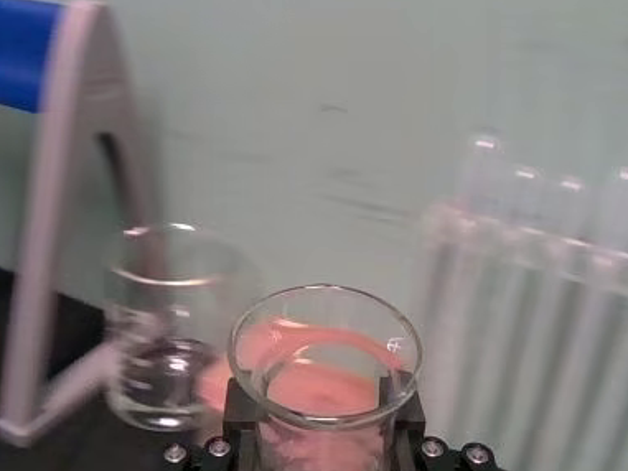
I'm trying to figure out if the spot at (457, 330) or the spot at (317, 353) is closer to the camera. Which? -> the spot at (317, 353)
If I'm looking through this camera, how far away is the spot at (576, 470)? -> 425 mm
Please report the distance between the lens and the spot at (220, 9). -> 431 mm
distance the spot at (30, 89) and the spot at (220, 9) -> 135 mm
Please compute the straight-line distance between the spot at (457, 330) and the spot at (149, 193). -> 235 mm
